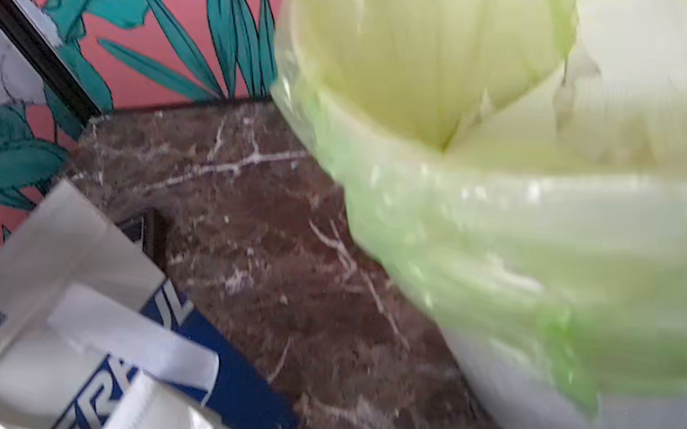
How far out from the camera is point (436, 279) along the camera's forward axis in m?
0.220

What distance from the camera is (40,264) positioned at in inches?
11.21

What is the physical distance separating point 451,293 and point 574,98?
0.774 feet

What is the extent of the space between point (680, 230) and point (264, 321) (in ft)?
1.387

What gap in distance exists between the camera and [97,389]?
0.314 meters

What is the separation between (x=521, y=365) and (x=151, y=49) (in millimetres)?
666

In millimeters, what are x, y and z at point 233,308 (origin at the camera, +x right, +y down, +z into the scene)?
(-113, 89, 554)

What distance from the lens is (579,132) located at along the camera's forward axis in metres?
0.394

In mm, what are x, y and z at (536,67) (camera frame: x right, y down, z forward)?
(122, -90, 423)

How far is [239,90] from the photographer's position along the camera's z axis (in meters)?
0.781

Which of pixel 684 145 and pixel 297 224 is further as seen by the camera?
pixel 297 224

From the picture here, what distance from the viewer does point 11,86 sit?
765mm

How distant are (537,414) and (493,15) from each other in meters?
0.223

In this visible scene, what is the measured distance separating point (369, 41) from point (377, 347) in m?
0.253

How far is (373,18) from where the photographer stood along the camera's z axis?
31.8cm

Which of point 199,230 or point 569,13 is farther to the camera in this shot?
point 199,230

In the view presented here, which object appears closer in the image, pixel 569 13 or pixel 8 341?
pixel 8 341

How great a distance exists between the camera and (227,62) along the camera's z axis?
73.3 centimetres

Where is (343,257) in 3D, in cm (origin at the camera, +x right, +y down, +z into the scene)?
(-0.5, 3.9, 54.8)

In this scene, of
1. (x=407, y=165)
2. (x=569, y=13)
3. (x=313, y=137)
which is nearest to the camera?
(x=407, y=165)

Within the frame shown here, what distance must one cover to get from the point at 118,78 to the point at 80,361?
23.40 inches

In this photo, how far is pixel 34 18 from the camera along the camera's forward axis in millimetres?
749

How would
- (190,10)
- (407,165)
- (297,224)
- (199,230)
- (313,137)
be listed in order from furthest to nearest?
(190,10) → (199,230) → (297,224) → (313,137) → (407,165)
